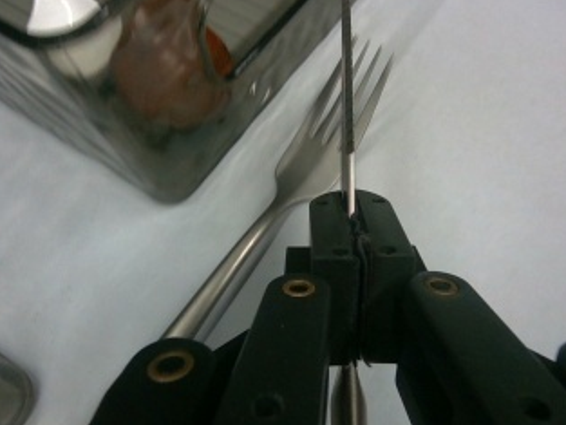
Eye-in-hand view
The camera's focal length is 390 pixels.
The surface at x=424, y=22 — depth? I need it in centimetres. Approx. 17.7 cm
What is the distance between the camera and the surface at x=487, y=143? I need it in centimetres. Approx. 14.9 cm
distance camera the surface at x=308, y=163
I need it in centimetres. Approx. 14.6 cm
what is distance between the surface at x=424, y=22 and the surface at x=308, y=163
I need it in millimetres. Approx. 95 mm
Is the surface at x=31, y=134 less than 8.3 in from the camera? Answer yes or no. Yes
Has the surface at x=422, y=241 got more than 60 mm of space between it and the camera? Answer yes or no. Yes
